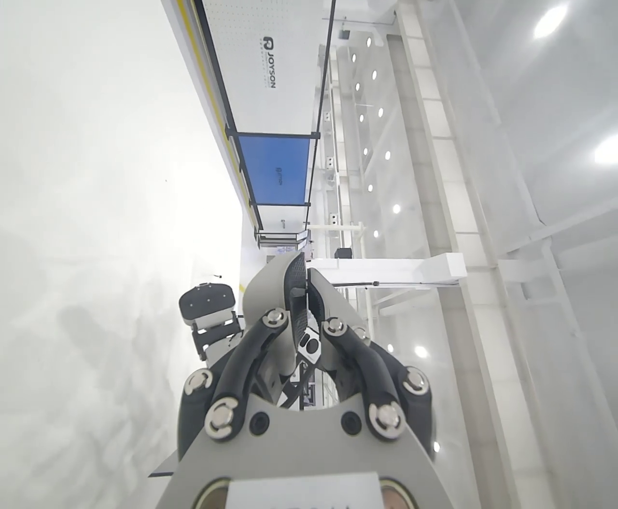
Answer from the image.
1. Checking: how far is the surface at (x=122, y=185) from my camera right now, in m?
Approximately 0.220 m
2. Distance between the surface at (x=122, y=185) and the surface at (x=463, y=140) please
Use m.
Approximately 5.187 m
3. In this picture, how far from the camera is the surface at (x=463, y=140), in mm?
Approximately 3837 mm
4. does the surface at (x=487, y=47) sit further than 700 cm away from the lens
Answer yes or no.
No
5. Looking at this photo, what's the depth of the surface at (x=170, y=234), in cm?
Approximately 30.8 cm
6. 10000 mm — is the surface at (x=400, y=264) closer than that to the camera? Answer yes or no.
Yes
